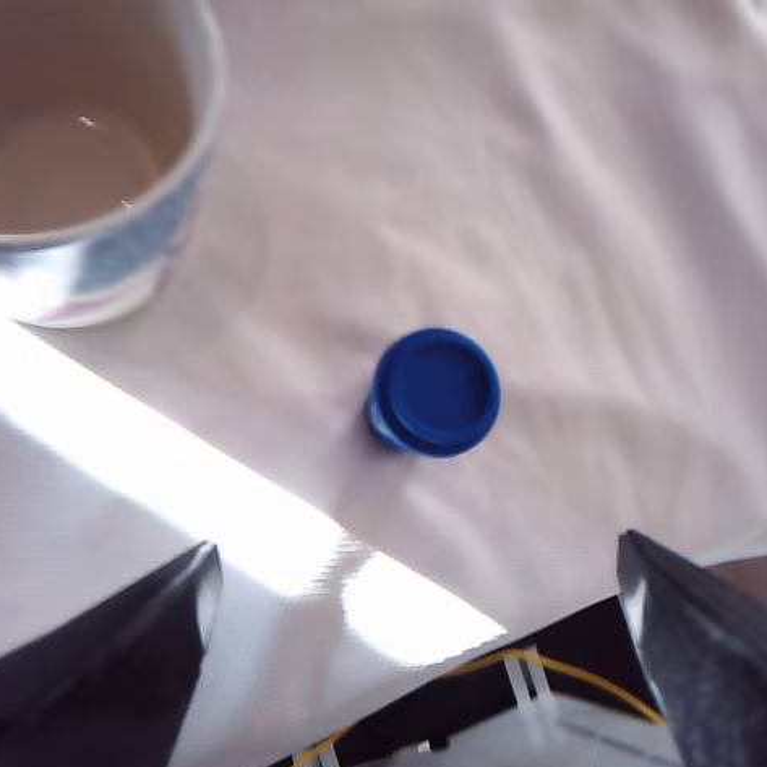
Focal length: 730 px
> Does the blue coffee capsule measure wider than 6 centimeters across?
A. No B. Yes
A
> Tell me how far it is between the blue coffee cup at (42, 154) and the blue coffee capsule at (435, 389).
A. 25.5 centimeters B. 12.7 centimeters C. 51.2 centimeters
B
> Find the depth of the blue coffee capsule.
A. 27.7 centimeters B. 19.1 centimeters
B
